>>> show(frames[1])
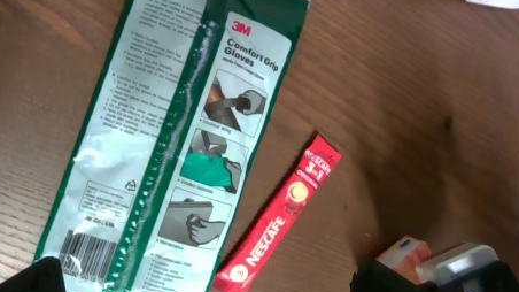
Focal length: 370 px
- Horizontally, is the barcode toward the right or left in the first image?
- Left.
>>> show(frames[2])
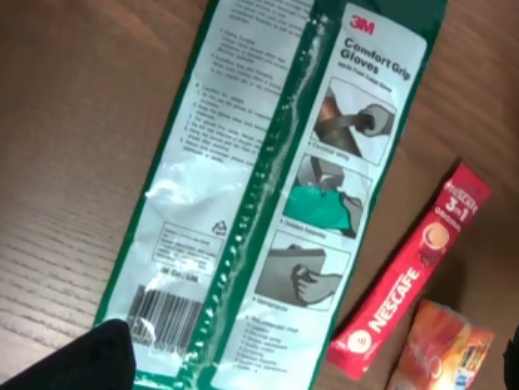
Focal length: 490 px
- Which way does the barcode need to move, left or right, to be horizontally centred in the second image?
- Right.
